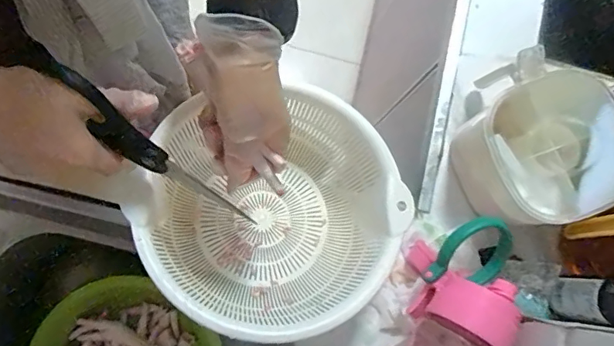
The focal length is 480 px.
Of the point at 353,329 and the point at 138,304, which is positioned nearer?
the point at 353,329

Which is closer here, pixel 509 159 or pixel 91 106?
pixel 91 106

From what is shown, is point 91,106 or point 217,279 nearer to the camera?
point 91,106

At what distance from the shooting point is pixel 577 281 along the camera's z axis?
507mm

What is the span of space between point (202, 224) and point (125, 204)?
0.102 meters

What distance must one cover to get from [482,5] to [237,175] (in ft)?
1.351

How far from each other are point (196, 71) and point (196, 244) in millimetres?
188

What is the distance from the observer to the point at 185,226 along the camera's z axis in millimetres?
486

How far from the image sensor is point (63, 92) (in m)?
0.318

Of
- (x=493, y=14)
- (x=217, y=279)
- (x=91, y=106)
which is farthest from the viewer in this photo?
(x=493, y=14)

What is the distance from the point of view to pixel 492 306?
43.3 centimetres

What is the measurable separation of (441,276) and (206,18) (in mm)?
314

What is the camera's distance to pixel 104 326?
61.8cm

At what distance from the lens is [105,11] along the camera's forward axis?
1.211 ft

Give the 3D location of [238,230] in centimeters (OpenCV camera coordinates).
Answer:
(-7.4, 6.1, 50.0)

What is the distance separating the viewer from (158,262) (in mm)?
402

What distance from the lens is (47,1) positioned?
369 millimetres

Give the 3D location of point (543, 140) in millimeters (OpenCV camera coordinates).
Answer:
(224, -29, 498)

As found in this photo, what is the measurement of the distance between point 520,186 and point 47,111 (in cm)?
41.5

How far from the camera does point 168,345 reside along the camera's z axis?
0.640 meters

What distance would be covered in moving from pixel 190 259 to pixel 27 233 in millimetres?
192

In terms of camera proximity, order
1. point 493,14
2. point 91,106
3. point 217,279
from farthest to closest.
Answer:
point 493,14 > point 217,279 > point 91,106

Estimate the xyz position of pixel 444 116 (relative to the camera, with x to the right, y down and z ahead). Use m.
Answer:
(0.153, -0.063, 0.579)
